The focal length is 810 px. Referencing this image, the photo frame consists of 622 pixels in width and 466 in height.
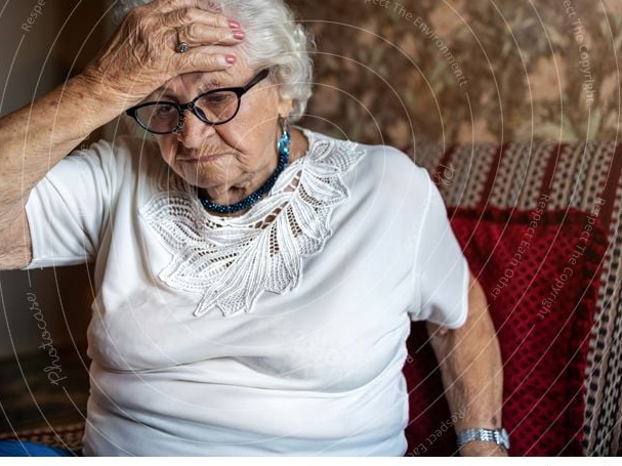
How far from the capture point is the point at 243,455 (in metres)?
0.92

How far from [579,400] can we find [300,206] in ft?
1.44

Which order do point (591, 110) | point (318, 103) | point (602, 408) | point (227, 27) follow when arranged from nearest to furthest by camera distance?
point (227, 27) → point (602, 408) → point (591, 110) → point (318, 103)

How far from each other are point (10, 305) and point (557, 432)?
1100mm

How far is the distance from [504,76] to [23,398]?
0.92 meters

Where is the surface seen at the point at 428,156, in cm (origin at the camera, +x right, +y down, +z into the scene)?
(19, -13, 132)

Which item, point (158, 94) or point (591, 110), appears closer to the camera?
point (158, 94)

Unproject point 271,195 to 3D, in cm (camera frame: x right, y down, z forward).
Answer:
(-5, -5, 100)

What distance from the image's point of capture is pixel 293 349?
0.94 m

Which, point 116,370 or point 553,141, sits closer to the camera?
point 116,370

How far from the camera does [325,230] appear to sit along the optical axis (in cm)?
100

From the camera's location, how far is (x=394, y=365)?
1055mm

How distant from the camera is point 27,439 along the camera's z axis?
110 cm

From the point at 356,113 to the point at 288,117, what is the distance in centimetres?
49

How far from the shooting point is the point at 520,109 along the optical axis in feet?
4.34

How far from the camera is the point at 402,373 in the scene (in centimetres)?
114

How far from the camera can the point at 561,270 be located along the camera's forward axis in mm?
1101

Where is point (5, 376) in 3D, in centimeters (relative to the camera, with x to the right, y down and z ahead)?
(-45, 21, 119)

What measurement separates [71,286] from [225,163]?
31cm

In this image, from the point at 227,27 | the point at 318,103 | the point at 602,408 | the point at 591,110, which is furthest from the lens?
the point at 318,103

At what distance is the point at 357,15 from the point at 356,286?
0.65 m

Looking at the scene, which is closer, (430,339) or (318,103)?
(430,339)

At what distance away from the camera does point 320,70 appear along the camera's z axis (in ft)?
4.80
